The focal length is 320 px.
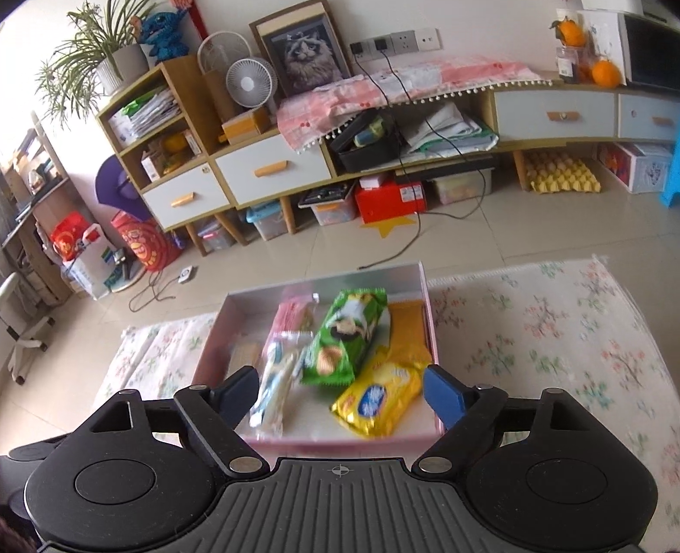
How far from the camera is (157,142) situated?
3.552 feet

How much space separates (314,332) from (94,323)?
1635mm

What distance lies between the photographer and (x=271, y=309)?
0.412 meters

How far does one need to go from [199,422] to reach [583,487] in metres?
0.087

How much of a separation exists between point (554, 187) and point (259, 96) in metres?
1.058

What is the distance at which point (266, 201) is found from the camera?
1172 mm

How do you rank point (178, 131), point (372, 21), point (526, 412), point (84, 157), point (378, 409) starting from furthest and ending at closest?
1. point (84, 157)
2. point (178, 131)
3. point (372, 21)
4. point (378, 409)
5. point (526, 412)

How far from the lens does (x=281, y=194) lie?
3.545 feet

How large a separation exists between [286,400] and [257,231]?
1077mm

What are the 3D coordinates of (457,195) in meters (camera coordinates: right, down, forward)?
(0.396, -0.277, 1.026)

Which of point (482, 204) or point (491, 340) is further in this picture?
point (482, 204)

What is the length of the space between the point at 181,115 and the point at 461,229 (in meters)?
0.981

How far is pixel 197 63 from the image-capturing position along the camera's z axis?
2.994 feet

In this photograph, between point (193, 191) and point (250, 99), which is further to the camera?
point (193, 191)

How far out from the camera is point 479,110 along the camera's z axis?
89.0 centimetres

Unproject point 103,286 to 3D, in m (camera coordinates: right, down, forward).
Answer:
(-1.349, 0.037, 1.479)

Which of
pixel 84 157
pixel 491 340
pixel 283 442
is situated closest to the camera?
pixel 283 442

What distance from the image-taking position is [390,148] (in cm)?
92.5

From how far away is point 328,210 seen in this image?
3.717 ft

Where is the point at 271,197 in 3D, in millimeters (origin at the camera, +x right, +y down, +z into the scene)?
(-241, -277, 1091)

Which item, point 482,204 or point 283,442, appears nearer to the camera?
point 283,442

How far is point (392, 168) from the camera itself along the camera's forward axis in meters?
0.960

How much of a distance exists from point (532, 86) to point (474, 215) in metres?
0.470
